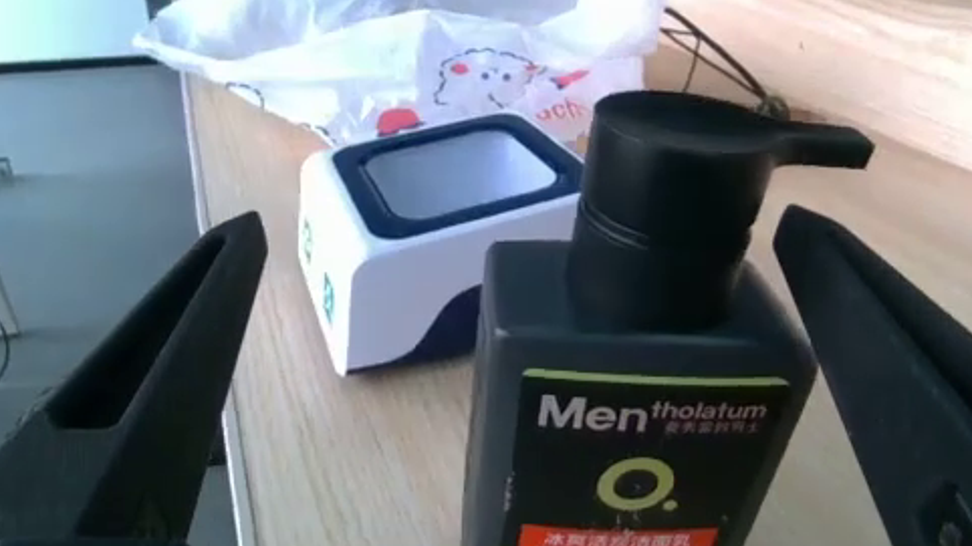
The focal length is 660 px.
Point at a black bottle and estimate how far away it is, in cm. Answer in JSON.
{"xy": [648, 365], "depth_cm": 11.7}
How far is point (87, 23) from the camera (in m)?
2.874
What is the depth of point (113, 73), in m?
3.072
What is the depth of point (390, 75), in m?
0.397
